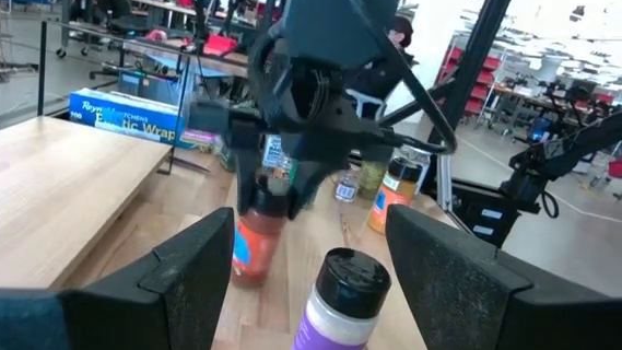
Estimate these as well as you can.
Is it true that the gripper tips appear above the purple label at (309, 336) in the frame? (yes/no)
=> Yes.
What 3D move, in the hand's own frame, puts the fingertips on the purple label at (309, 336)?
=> 1.2 centimetres right, 12.8 centimetres down, 7.7 centimetres forward.
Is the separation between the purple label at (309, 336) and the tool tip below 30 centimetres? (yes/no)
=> Yes.
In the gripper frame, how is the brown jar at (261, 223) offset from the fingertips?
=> 2.2 centimetres left, 10.7 centimetres down, 18.3 centimetres forward.
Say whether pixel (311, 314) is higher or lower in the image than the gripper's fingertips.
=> Lower.
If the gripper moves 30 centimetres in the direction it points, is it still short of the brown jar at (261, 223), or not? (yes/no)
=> No.
